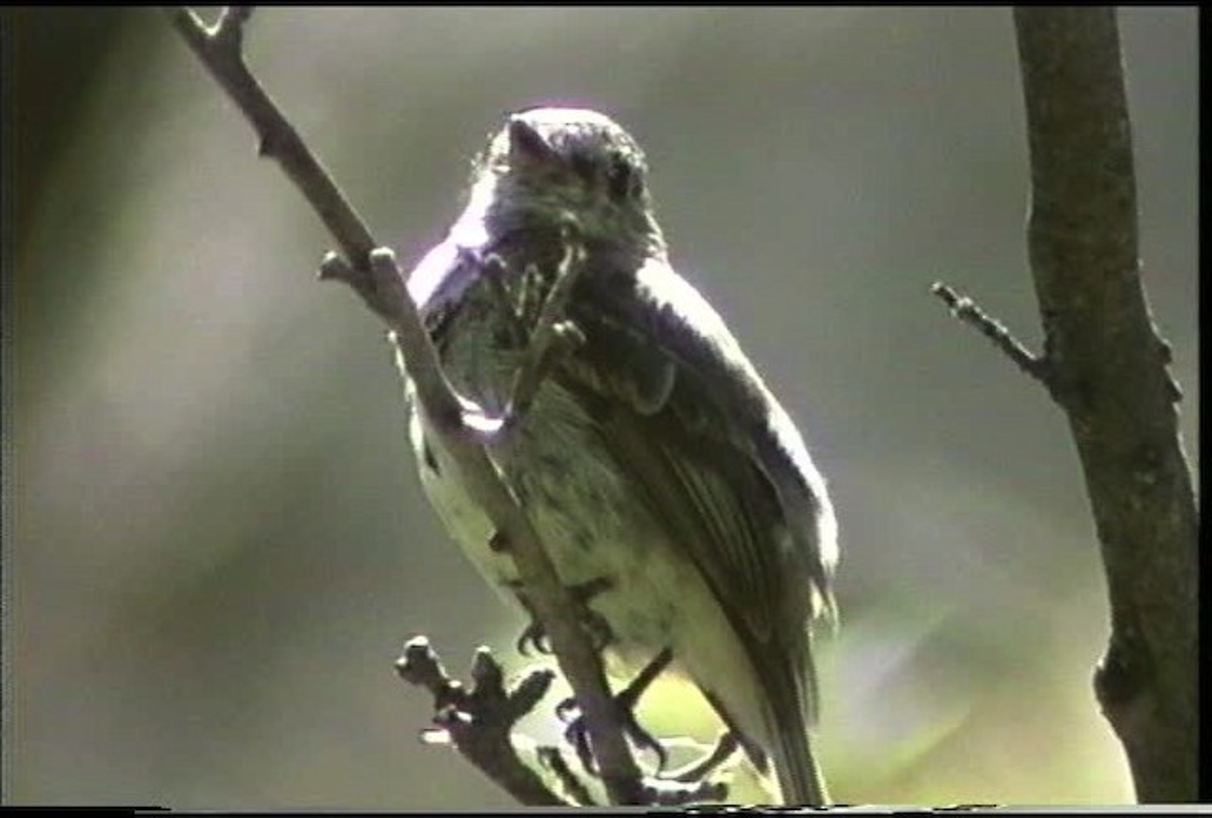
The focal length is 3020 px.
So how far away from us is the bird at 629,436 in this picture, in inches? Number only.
18.7

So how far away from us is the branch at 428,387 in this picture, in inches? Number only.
15.8

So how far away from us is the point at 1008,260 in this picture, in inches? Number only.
19.2

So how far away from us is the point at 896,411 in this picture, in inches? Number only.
20.1

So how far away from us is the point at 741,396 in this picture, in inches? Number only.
19.5

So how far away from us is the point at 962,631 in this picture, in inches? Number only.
19.9

